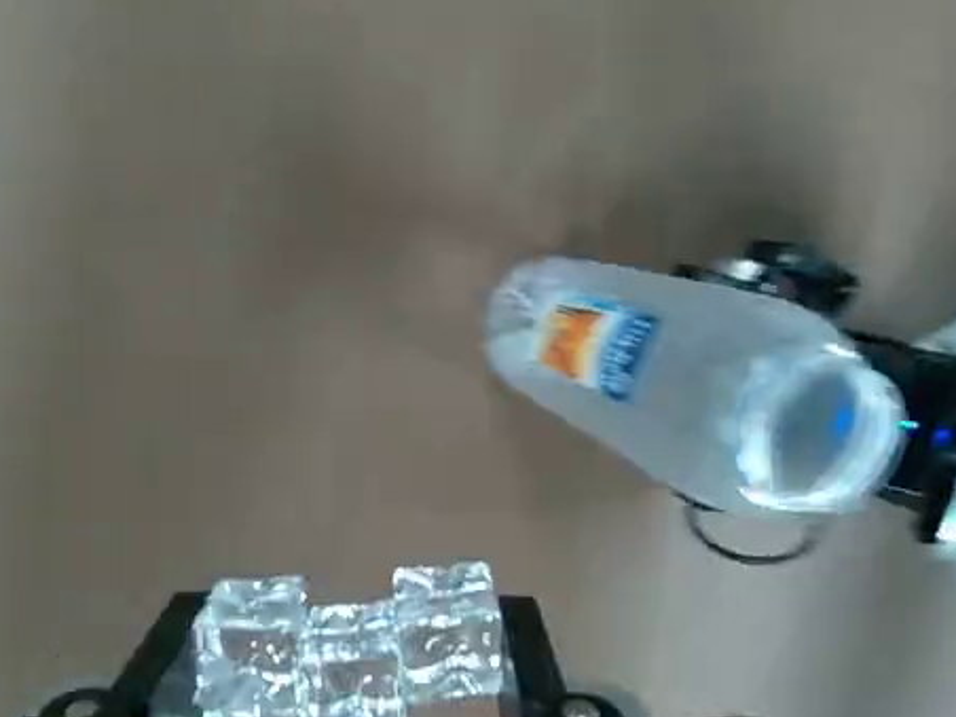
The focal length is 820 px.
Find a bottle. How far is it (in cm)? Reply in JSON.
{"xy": [732, 394], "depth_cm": 29.7}
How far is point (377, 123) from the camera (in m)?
0.47
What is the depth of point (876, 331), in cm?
58.8
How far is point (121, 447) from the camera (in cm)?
46.7
